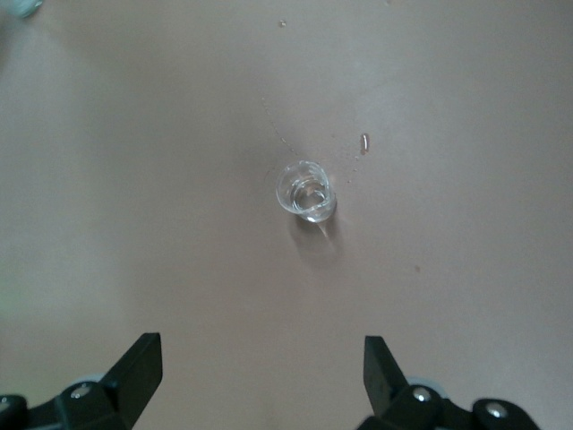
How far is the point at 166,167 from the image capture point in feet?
1.388

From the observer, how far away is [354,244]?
13.42 inches

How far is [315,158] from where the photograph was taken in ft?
1.210

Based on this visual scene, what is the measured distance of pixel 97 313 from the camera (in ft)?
1.361

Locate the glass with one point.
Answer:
[306, 190]

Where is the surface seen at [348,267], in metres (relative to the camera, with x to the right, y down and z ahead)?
(0.059, 0.050, 0.339)

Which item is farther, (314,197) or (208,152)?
(208,152)

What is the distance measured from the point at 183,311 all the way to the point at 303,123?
24.6cm

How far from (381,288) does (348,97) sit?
202 mm

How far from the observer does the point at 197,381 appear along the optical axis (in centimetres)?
36.3

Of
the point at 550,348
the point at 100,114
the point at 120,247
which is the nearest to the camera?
the point at 550,348

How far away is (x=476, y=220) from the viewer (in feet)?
1.026

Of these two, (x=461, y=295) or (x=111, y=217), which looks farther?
(x=111, y=217)

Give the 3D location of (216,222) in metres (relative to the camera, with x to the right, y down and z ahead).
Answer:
(-0.081, 0.007, 0.389)

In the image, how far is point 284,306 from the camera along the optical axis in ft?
1.149

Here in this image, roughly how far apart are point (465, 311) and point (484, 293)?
0.023 metres

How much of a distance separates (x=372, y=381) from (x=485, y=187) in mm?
251

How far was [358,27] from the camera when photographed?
382 millimetres
